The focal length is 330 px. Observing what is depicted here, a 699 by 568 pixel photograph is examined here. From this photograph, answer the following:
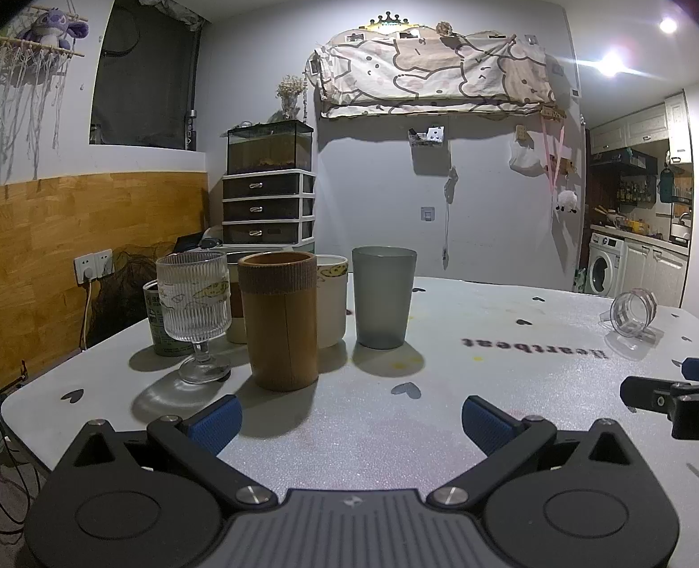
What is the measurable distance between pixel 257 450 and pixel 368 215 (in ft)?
3.91

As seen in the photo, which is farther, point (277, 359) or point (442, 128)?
point (442, 128)

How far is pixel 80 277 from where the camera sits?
31.63 inches

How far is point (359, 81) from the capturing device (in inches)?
45.75

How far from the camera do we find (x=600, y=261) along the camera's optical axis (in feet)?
7.92

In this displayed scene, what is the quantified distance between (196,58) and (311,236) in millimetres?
1170

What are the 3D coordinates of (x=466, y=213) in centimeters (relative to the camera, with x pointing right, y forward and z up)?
(45.5, 123.4, 28.3)

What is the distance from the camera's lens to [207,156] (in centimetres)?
141.2

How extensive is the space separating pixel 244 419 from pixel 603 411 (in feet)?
1.09

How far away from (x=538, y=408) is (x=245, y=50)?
1.73 metres

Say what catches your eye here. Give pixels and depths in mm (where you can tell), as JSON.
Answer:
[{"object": "dark window", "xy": [143, 75]}, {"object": "washing machine", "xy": [605, 270], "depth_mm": 2306}]

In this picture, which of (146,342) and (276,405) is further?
(146,342)

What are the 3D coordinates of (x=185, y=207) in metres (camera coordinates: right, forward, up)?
(-0.710, 1.312, 0.351)

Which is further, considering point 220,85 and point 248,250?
point 220,85

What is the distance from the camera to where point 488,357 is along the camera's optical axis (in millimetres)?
360

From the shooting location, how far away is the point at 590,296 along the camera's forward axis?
0.63 meters

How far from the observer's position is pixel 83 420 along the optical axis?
0.700 feet

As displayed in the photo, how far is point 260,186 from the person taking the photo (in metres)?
1.17
